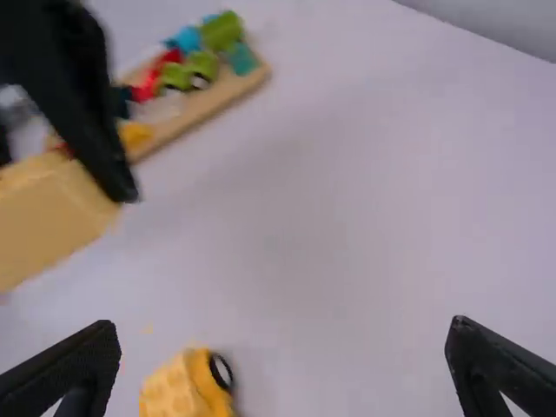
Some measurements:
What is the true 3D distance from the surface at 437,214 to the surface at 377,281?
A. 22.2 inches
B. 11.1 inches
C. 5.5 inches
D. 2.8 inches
D

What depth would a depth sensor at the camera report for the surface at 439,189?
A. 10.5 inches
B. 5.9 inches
A

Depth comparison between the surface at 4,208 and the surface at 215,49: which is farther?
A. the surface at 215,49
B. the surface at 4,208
A

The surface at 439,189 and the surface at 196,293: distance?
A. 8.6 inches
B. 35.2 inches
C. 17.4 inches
A

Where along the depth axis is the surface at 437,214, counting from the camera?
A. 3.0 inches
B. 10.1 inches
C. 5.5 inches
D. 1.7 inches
B

